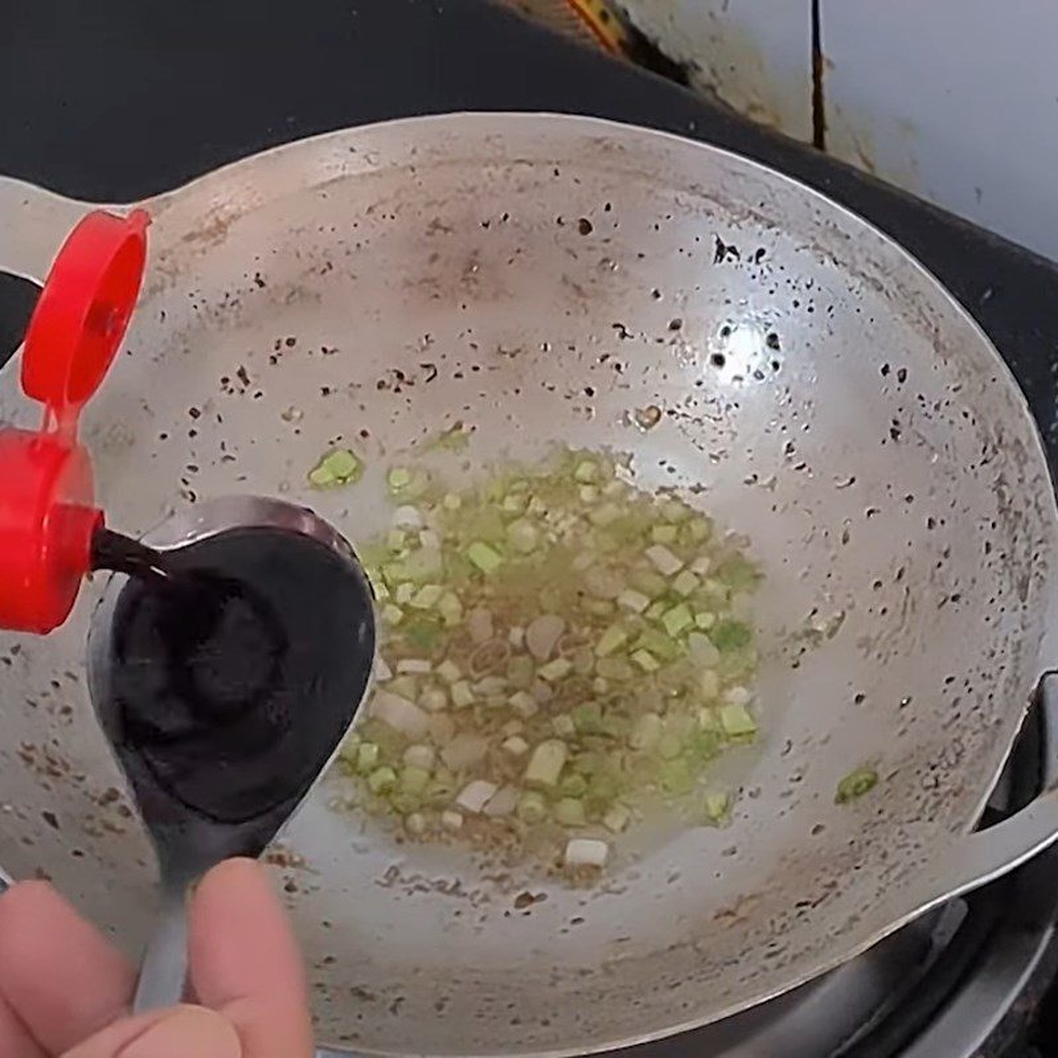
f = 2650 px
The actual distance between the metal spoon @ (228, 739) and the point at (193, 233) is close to 0.107 m.
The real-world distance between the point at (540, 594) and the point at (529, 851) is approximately 0.054 m.
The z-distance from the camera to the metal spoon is 0.399 m.
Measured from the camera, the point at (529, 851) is 0.439 m away.
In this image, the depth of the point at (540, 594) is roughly 0.474 m.
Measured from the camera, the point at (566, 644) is 0.467 m away.
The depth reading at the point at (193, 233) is 0.465 m.
